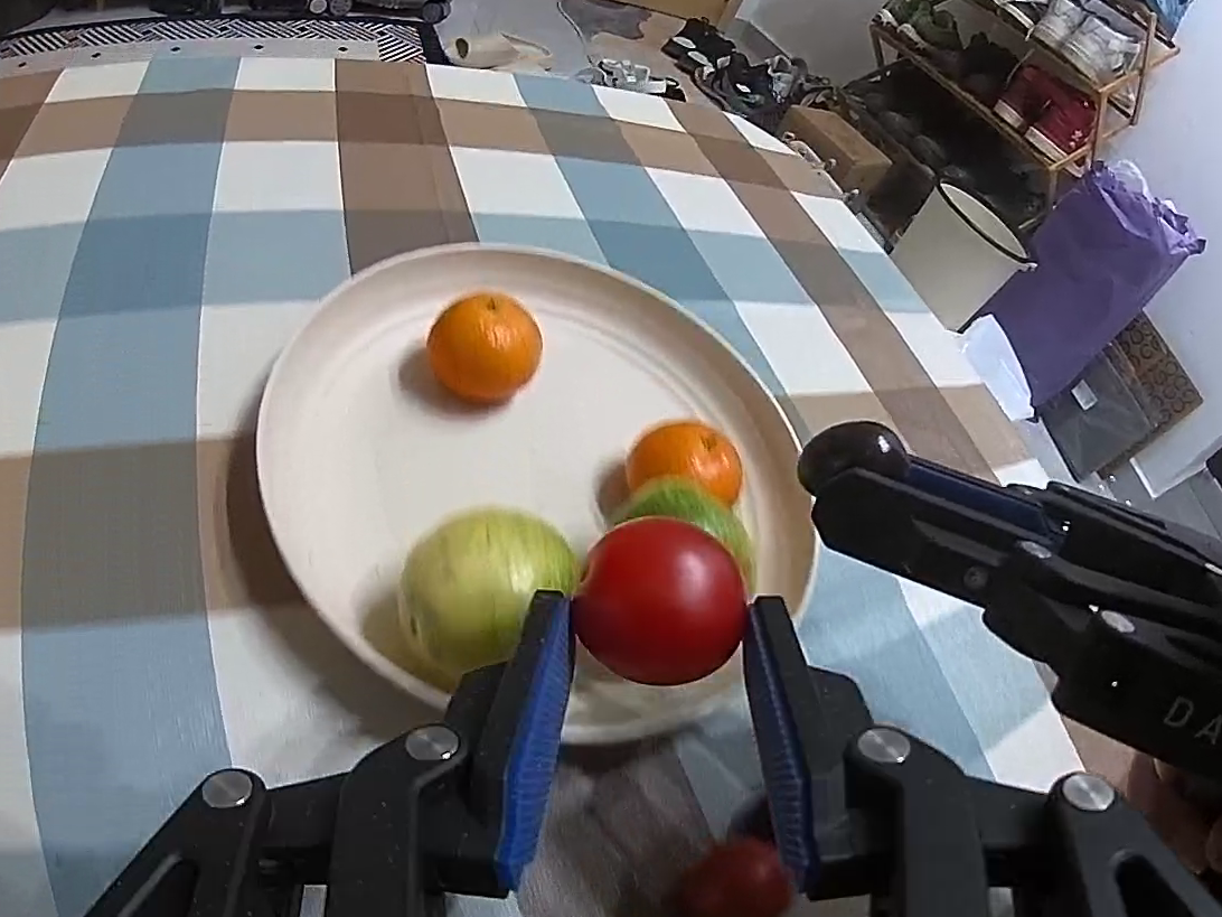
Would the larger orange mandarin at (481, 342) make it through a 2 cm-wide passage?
No.
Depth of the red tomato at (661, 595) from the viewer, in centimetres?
11.6 cm.
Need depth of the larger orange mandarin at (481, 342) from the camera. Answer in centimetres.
23.0 cm.
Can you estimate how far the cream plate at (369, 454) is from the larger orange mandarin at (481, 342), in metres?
0.054 m.
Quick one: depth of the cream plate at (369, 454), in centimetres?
21.8 cm.
